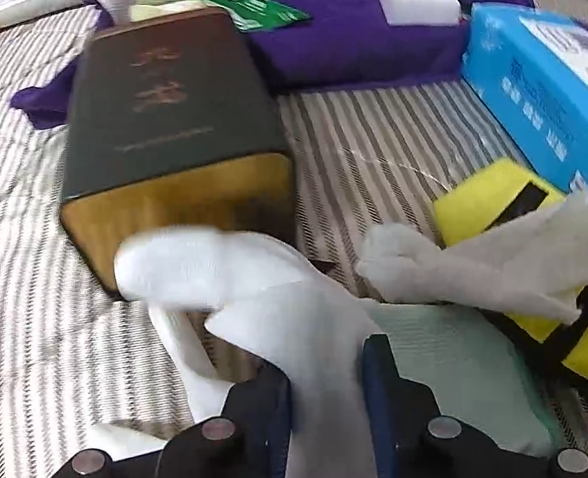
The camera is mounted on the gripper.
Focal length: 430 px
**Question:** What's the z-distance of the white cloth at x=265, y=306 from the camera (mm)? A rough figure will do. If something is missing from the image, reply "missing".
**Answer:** 106mm

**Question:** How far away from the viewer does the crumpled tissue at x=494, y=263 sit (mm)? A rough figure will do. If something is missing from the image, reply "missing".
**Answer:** 141mm

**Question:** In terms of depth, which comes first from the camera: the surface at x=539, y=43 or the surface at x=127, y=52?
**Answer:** The surface at x=127, y=52

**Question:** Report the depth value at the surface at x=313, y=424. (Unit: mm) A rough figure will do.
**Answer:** 103mm

